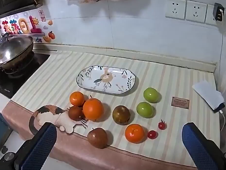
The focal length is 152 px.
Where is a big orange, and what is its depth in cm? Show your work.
Pixel: (92, 109)
Edges: (87, 100), (99, 119)
Apparent size = sqrt((99 - 87)^2 + (119 - 100)^2) = 22 px
Physical size ≈ 8.2 cm
Distance from the camera = focal length * physical size / apparent size = 152 * 8.2 / 22 = 56.7 cm
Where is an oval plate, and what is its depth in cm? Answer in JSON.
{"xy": [81, 80], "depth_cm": 71.1}
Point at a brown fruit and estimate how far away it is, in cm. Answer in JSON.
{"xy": [97, 137], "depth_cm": 45.9}
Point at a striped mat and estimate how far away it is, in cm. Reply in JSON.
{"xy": [181, 83], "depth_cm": 65.3}
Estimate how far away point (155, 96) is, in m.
0.577
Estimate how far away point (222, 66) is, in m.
0.622
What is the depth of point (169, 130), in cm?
49.9
